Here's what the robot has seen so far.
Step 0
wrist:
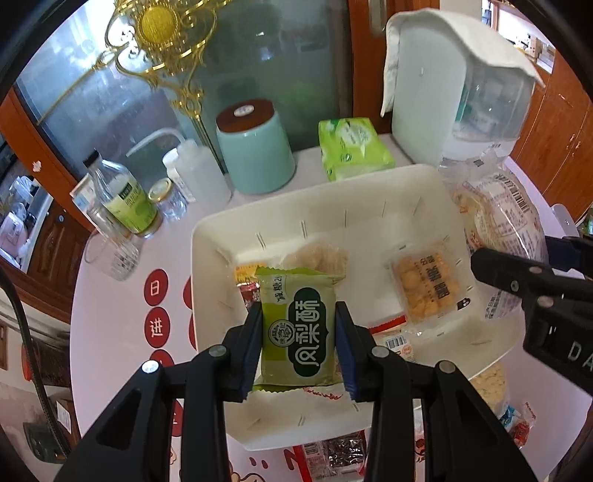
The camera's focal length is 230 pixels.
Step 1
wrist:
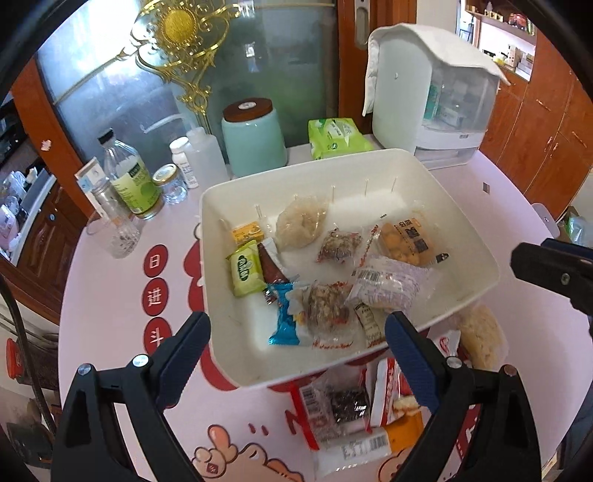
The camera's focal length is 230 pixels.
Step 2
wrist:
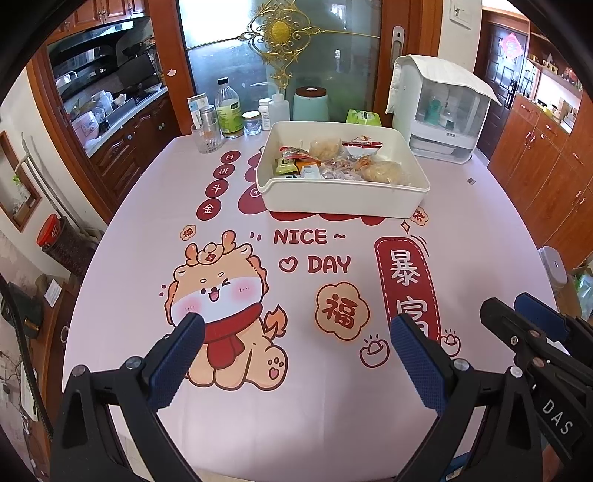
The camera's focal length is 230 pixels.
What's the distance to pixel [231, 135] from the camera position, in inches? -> About 24.2 in.
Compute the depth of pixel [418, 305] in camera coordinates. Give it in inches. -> About 12.4 in.
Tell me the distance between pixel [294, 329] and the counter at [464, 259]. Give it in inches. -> About 13.6 in.
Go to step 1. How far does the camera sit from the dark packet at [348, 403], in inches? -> About 7.7 in.
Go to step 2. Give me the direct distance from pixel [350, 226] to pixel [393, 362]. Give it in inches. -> About 9.6 in.
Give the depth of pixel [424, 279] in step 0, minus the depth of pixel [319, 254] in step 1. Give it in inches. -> -3.5 in.
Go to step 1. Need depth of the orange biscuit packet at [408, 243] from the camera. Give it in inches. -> About 10.3 in.
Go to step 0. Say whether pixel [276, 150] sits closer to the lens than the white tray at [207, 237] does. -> No.
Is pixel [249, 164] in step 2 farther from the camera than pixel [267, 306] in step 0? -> Yes.
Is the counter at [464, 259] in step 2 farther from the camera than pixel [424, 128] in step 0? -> Yes.
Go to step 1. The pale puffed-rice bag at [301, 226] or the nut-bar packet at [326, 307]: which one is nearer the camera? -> The nut-bar packet.
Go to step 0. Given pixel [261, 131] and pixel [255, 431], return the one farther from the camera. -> Pixel [261, 131].
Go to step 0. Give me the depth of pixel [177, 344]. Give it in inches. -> About 10.5 in.
